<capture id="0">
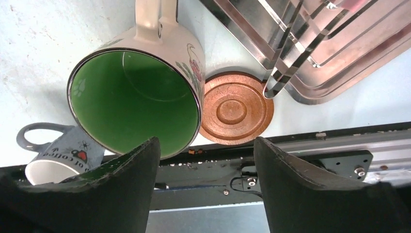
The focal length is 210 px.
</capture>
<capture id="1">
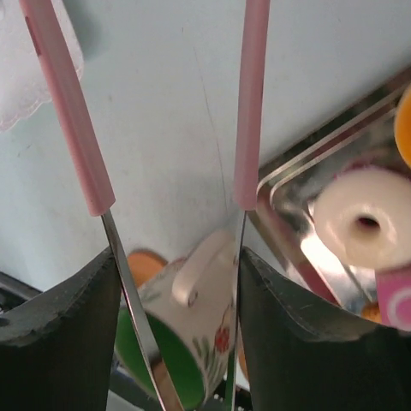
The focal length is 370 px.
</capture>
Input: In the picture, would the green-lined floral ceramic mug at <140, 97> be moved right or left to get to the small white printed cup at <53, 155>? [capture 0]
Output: Left
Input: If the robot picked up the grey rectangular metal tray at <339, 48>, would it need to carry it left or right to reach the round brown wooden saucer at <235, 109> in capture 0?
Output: Left
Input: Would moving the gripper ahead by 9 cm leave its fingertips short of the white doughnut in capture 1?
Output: No
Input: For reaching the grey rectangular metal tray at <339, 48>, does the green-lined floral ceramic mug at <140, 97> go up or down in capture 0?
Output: Up
